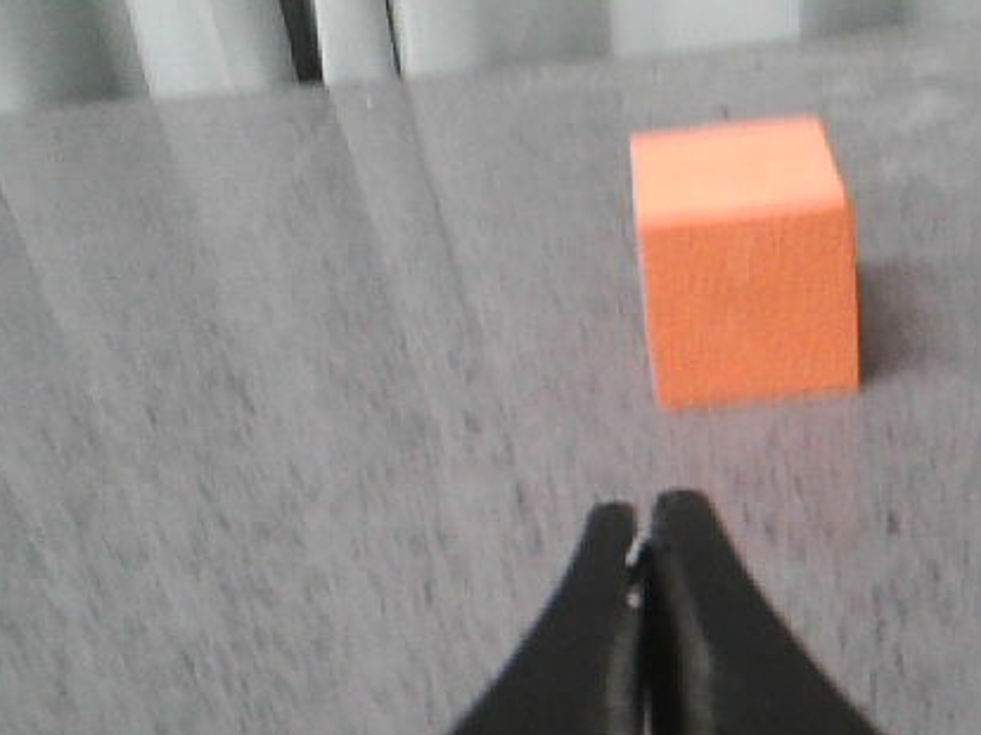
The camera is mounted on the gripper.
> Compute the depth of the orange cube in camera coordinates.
about 0.317 metres
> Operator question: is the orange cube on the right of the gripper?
yes
